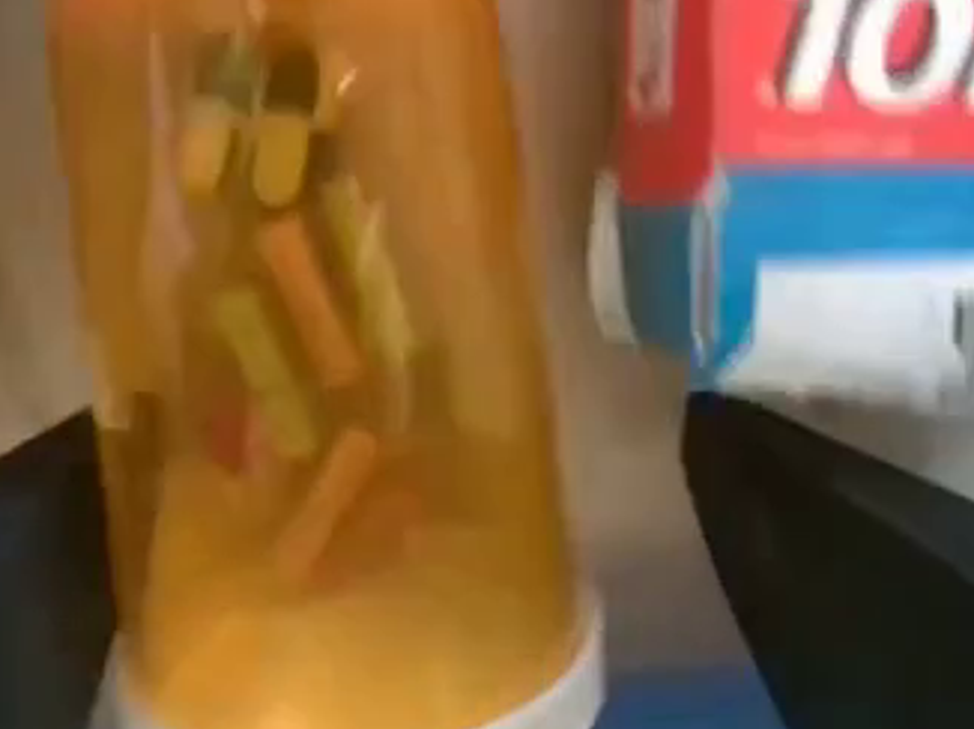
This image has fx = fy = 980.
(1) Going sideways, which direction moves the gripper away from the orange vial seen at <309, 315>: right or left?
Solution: Right.
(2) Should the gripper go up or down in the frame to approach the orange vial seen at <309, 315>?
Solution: Up.
